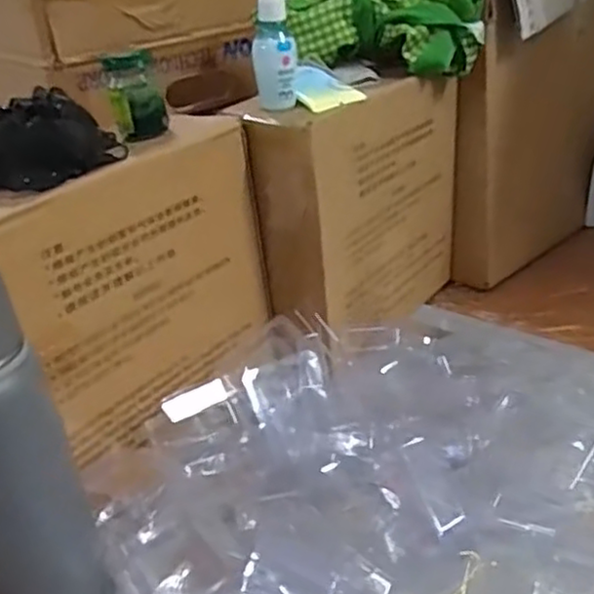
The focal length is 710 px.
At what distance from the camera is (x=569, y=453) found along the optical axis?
1.922 ft

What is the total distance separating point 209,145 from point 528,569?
416 millimetres

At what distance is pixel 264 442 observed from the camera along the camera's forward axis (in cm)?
59.9

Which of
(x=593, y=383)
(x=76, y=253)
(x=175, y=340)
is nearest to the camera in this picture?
(x=76, y=253)

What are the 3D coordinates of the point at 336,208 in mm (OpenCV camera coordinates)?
(36, -82, 657)

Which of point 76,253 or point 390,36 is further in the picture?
point 390,36

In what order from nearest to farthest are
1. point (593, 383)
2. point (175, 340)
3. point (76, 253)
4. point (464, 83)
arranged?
point (76, 253)
point (175, 340)
point (593, 383)
point (464, 83)

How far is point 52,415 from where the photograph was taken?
434mm

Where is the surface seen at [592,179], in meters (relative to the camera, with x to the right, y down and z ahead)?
(0.429, -0.170, 1.024)

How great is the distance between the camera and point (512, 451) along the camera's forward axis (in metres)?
0.58

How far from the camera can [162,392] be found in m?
0.62

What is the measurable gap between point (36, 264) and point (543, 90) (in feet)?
2.16

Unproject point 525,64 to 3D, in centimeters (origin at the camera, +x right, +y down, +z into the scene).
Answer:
(26.7, -27.1, 82.8)

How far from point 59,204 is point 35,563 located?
0.24 m

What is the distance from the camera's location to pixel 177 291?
612 mm

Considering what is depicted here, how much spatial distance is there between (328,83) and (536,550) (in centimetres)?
45.8

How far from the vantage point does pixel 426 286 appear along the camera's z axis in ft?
2.88

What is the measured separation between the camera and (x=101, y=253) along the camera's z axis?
53.5 centimetres

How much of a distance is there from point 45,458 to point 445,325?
1.692 feet

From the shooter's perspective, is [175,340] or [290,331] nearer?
[175,340]

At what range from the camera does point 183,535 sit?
56.5 cm

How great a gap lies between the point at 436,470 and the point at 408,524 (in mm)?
61

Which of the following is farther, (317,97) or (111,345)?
(317,97)
